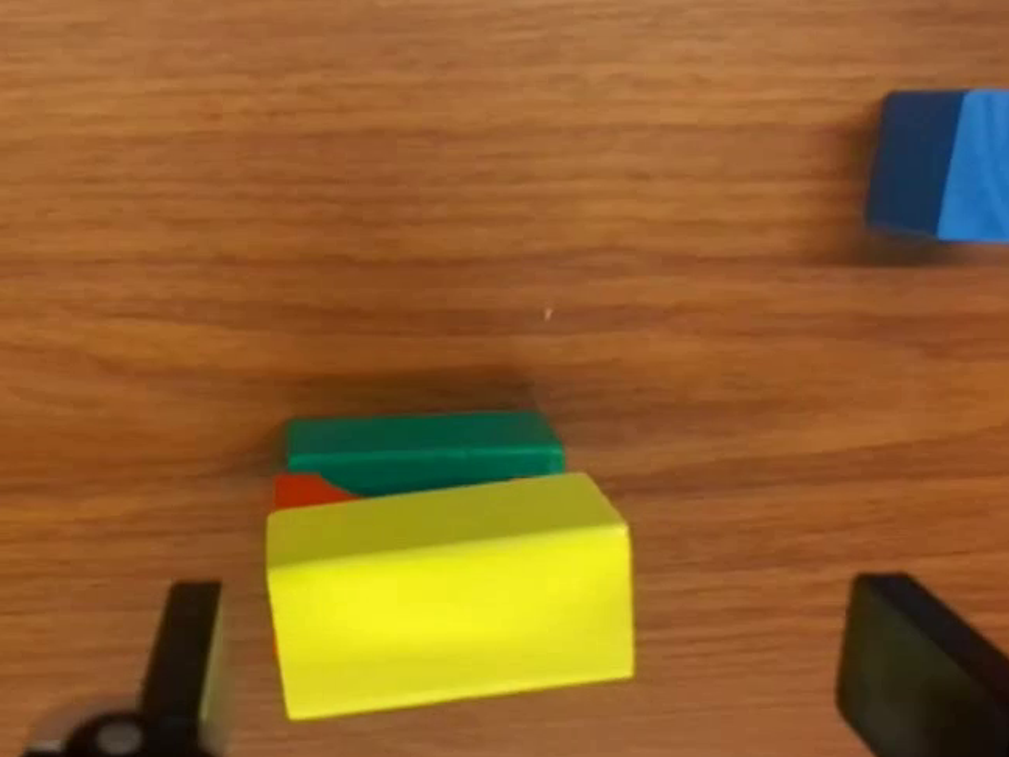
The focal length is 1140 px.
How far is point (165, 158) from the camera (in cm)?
25.0
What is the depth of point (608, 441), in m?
0.275
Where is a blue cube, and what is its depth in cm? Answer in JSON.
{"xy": [1003, 169], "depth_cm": 22.7}
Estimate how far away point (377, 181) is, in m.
0.254
